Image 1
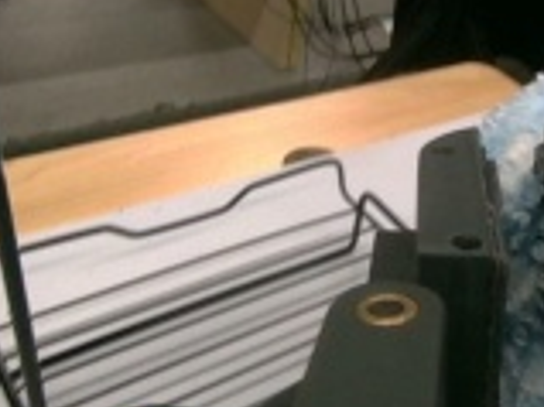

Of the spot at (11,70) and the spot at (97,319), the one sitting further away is the spot at (11,70).
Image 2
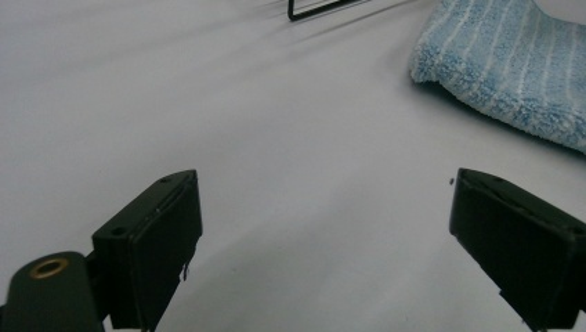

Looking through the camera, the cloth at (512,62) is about 0.2 m away.
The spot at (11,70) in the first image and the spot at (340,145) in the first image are 1.3 m apart.
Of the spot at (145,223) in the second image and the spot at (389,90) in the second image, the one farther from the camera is the spot at (389,90) in the second image.
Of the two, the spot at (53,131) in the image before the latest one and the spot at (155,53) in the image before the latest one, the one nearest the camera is the spot at (53,131) in the image before the latest one.
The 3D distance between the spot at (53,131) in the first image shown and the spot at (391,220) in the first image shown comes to 1.2 m.
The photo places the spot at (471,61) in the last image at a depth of 0.2 m.
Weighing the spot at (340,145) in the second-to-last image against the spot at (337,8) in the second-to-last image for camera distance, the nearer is the spot at (340,145) in the second-to-last image.
